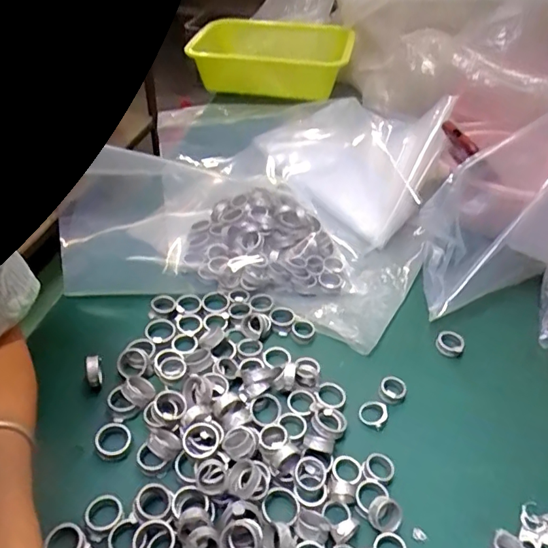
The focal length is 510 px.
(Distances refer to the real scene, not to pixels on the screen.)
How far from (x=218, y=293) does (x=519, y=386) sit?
302mm

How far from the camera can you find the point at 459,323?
516 mm

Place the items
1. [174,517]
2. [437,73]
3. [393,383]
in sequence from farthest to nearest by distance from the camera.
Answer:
[437,73]
[393,383]
[174,517]

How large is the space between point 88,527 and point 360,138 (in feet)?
2.040

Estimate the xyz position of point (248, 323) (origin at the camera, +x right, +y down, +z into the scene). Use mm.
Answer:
(-24, 48, 487)

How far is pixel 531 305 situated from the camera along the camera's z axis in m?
0.536

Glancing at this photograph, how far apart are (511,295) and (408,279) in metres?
0.109

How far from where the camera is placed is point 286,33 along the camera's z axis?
3.414 ft

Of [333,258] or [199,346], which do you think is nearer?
[199,346]

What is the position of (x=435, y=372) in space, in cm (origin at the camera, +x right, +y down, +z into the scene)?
(15.5, 9.5, 48.6)

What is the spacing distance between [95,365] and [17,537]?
0.158 m

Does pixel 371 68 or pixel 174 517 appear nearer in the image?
pixel 174 517

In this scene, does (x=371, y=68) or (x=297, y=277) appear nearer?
(x=297, y=277)

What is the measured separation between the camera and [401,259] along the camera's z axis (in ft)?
1.909

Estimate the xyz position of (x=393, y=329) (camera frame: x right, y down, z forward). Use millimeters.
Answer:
(126, 59, 536)

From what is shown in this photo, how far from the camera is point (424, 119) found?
0.687m

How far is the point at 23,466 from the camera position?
12.80 inches

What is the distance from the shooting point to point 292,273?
52.8 centimetres

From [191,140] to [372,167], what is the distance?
0.352 meters

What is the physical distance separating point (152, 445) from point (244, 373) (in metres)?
0.092

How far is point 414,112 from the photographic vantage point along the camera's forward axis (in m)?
0.733

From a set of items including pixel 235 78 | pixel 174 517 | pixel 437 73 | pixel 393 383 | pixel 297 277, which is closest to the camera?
pixel 174 517

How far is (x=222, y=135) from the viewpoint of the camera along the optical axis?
0.844 metres
